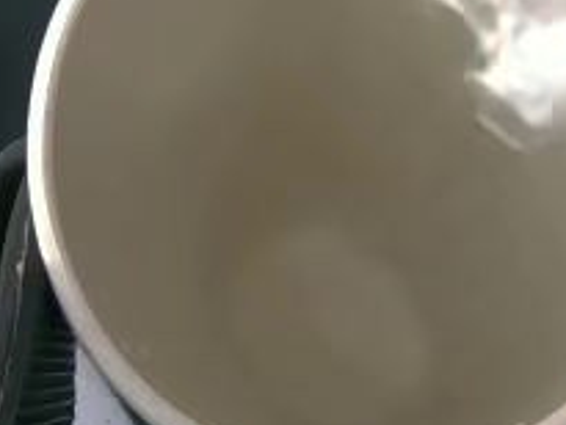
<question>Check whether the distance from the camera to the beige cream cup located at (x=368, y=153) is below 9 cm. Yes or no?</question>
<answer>no</answer>
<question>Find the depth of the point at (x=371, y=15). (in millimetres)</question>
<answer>~124 mm</answer>
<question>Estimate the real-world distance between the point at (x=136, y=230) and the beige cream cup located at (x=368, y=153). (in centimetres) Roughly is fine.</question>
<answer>~4 cm</answer>
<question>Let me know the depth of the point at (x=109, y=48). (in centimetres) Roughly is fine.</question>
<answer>~10 cm</answer>
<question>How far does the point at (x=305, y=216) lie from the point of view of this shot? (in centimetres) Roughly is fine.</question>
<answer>~14 cm</answer>
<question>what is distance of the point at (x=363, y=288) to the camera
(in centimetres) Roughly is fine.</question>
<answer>~14 cm</answer>
